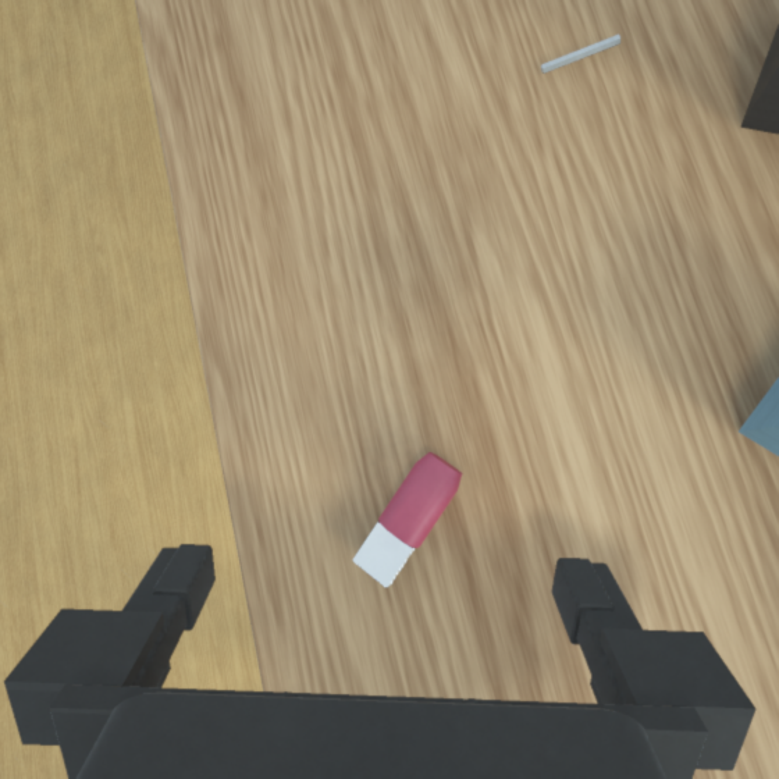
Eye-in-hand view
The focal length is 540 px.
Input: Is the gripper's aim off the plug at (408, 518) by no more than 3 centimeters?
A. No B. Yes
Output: B
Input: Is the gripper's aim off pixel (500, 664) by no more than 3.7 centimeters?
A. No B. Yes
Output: A
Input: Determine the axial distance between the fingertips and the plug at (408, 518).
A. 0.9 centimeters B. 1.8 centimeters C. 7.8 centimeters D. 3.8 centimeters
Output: D
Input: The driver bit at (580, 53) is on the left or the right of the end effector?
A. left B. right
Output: B
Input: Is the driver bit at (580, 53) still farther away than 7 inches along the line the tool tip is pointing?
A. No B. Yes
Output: A
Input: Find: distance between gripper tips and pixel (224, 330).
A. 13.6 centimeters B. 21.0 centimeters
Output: A
